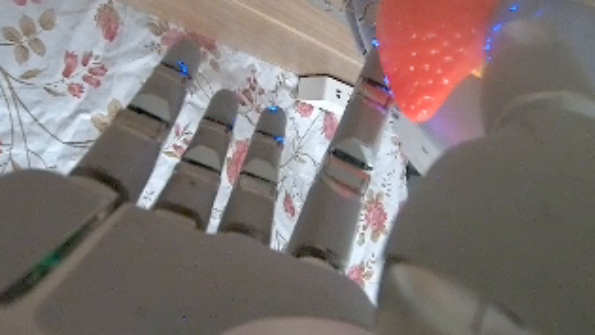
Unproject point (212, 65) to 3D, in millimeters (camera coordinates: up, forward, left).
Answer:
(147, 640, 132)

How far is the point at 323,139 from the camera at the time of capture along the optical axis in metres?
0.857

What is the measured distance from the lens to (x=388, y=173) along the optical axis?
0.949 meters

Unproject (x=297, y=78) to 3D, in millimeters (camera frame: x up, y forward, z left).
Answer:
(159, 799, 1)

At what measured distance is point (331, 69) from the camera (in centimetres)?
70.9

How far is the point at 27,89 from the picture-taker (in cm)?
47.0

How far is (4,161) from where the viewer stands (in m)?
0.461

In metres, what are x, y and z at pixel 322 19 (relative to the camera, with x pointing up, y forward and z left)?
(0.164, 0.497, -0.029)

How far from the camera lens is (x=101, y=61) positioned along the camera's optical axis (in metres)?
0.523

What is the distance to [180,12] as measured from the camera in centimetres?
54.6

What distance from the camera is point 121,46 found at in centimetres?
54.2

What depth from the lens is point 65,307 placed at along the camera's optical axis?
55mm
